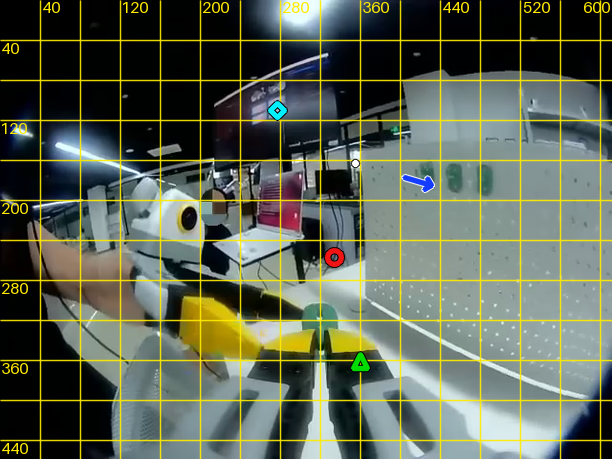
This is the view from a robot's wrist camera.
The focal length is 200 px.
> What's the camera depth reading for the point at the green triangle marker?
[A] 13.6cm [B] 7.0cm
[B]
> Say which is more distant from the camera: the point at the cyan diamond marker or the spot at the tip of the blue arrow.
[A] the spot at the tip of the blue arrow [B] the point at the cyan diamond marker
[B]
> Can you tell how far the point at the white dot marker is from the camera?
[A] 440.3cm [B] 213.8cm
[A]
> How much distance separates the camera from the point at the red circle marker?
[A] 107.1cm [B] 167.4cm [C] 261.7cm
[C]
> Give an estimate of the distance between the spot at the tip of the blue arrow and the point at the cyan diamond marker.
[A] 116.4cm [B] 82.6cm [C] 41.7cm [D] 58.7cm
[D]
